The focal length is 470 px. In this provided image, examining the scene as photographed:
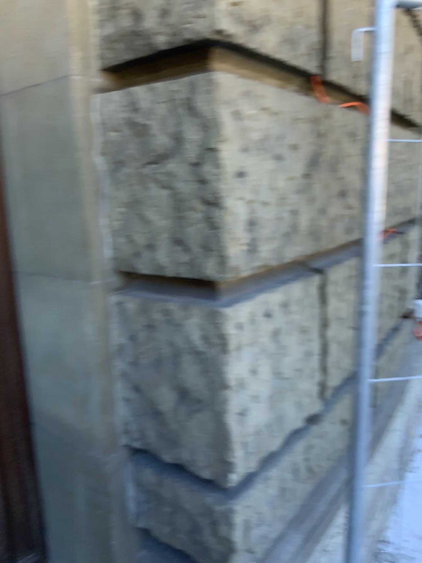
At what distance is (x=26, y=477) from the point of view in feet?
5.20

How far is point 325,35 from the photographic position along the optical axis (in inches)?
54.6

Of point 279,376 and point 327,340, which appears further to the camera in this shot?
point 327,340

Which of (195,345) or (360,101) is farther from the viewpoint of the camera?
(360,101)

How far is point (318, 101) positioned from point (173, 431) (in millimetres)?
1032

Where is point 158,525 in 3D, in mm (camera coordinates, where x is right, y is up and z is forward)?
(-154, -707, 1363)

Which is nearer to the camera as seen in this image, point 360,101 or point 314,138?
point 314,138

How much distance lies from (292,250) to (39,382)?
89 cm

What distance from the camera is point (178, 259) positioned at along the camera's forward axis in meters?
1.12

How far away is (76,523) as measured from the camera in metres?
1.51

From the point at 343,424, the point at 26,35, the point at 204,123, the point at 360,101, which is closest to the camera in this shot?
the point at 204,123

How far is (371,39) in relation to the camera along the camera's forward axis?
141 centimetres

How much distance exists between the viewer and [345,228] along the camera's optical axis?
5.52 ft

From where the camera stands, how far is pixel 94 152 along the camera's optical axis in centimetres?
121

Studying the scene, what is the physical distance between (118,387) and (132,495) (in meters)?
0.35

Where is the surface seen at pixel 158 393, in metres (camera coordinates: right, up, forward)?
(-0.14, -0.30, 1.26)

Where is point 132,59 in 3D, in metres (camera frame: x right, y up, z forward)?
(-0.19, 0.53, 1.15)

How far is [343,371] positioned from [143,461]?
782 mm

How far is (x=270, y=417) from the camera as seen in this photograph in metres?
1.28

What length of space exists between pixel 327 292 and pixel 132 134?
786 millimetres

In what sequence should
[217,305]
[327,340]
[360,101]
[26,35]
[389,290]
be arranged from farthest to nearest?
[389,290], [360,101], [327,340], [26,35], [217,305]

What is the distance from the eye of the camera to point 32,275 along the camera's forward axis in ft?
4.61

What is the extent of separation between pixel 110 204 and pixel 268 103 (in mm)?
470
